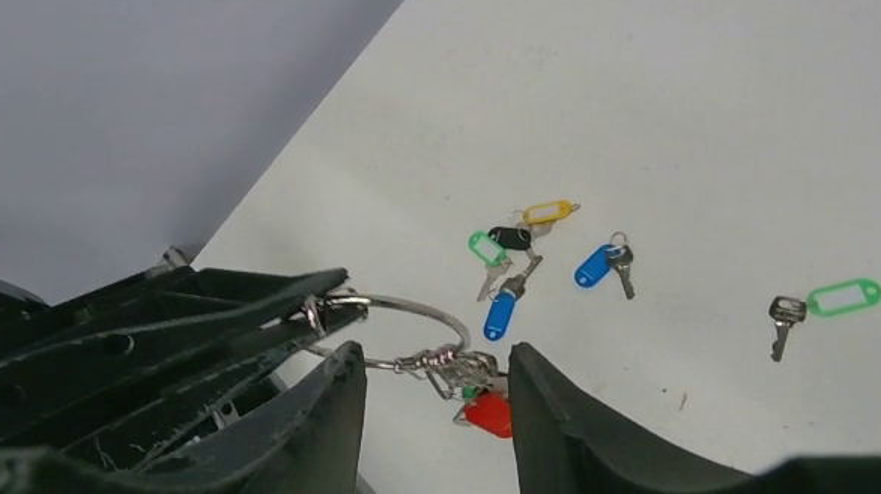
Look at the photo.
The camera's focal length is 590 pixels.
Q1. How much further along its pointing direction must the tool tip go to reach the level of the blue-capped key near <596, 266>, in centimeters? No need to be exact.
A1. 27 centimeters

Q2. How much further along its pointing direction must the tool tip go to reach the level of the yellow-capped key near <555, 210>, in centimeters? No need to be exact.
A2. 34 centimeters

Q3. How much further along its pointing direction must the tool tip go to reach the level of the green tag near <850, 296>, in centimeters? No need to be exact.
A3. 19 centimeters

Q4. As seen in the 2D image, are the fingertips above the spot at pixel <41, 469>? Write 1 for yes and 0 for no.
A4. 1

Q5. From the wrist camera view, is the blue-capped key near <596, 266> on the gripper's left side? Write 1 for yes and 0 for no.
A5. 0

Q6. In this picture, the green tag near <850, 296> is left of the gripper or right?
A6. right

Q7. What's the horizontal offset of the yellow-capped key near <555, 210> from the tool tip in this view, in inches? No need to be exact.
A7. right 4 inches

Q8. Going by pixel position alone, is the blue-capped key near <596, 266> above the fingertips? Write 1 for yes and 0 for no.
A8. 1

